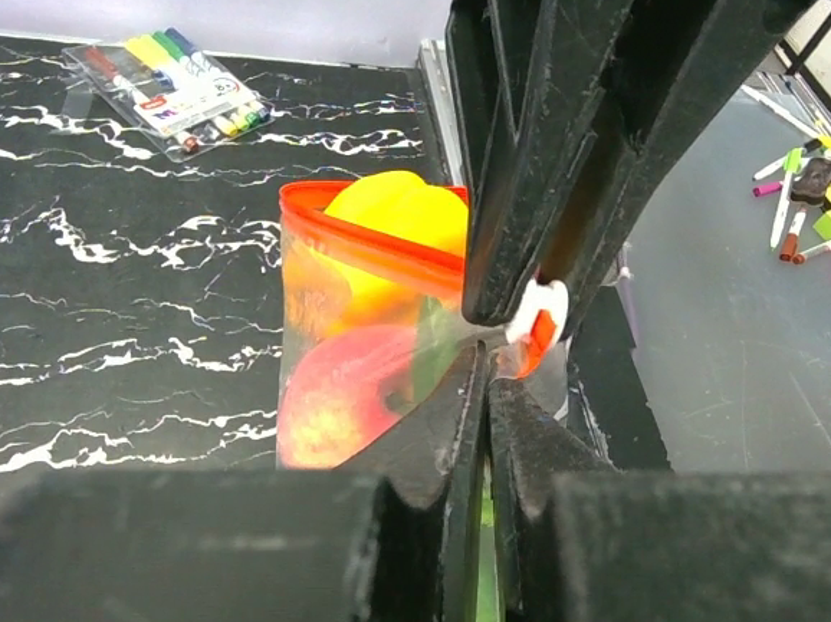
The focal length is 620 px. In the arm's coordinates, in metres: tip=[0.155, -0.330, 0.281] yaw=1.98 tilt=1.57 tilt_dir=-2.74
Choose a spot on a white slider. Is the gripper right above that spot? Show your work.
White slider: at (531, 318)
Spot straight below the gripper: (486, 370)
Offset right in the image ~ 0.002 m
Offset up in the image ~ -0.002 m
Image right, in the arm's axes = (cos(yaw), sin(yaw)) = (cos(1.98), sin(1.98)) = (-0.398, 0.917)
Image up, in the arm's axes = (-sin(yaw), cos(yaw)) = (-0.917, -0.398)
Move = offset right * image right + offset up * image up = 0.002 * (-0.398, 0.917) + (-0.002) * (-0.917, -0.398) = (0.001, 0.003) m
Goal = tip + move = (0.155, -0.330) + (0.001, 0.003) = (0.156, -0.327) m
Distance to move = sqrt(0.001**2 + 0.003**2) = 0.003 m
Lined up (within 0.02 m)? 0.003 < 0.02, so yes
